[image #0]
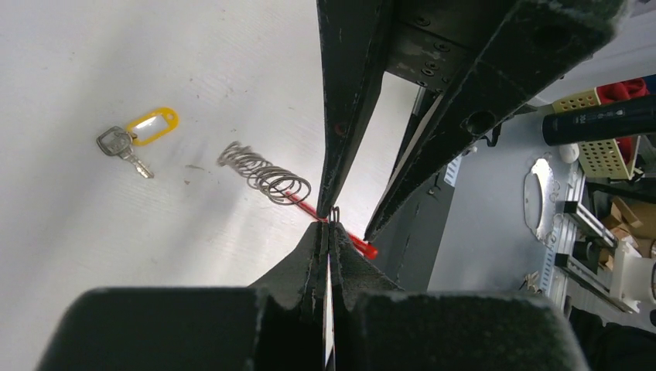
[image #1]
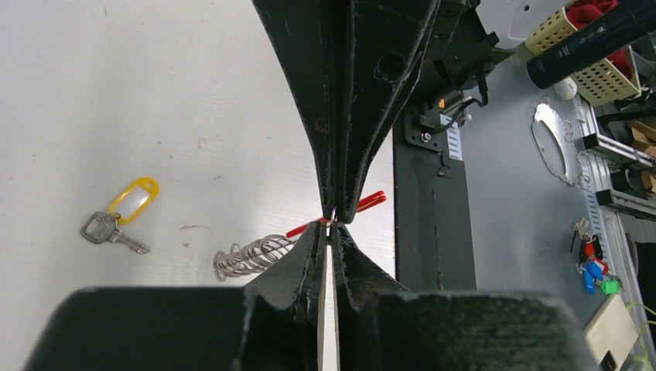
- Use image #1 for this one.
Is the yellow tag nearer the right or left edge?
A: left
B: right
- A: left
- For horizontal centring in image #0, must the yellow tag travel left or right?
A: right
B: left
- A: right
